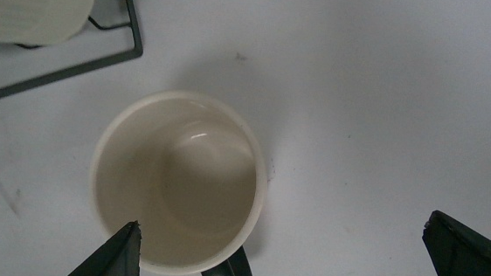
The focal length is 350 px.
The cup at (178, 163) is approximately 9 cm in width.
